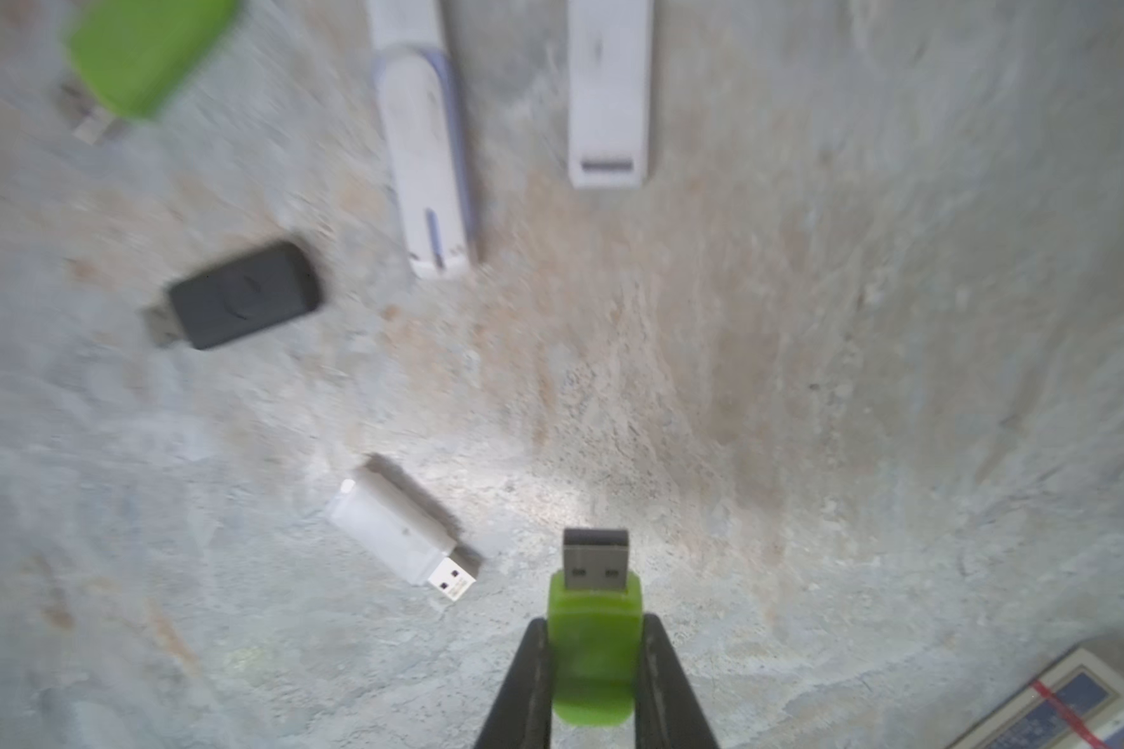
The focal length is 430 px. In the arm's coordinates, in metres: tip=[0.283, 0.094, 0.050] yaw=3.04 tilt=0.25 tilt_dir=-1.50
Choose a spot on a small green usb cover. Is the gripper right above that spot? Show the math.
Small green usb cover: at (594, 610)
Spot straight below the gripper: (594, 635)
Gap right in the picture: about 0.000 m
Gap up in the picture: about 0.015 m
Picture right, in the arm's axes = (cos(yaw), sin(yaw)) = (cos(3.04), sin(3.04)) = (-0.995, 0.101)
Picture up, in the arm's axes = (-sin(yaw), cos(yaw)) = (-0.101, -0.995)
Move = gap right * picture right + gap up * picture up = 0.000 * (-0.995, 0.101) + 0.015 * (-0.101, -0.995) = (-0.002, -0.015) m
Goal = tip + move = (0.283, 0.094) + (-0.002, -0.015) = (0.281, 0.079) m
Distance to move = sqrt((-0.002)^2 + (-0.015)^2) = 0.015 m
Lined up (within 0.02 m)? 0.015 < 0.02, so yes
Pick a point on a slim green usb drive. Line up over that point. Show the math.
Slim green usb drive: at (141, 36)
Spot straight below the gripper: (594, 635)
Gap right in the picture: about -0.112 m
Gap up in the picture: about 0.127 m
Picture right, in the arm's axes = (cos(yaw), sin(yaw)) = (cos(3.04), sin(3.04)) = (-0.995, 0.101)
Picture up, in the arm's axes = (-sin(yaw), cos(yaw)) = (-0.101, -0.995)
Move = gap right * picture right + gap up * picture up = -0.112 * (-0.995, 0.101) + 0.127 * (-0.101, -0.995) = (0.099, -0.138) m
Goal = tip + move = (0.283, 0.094) + (0.099, -0.138) = (0.382, -0.044) m
Distance to move = sqrt(0.099^2 + (-0.138)^2) = 0.170 m
Lined up before the move (within 0.02 m)? 0.170 >= 0.02, so no
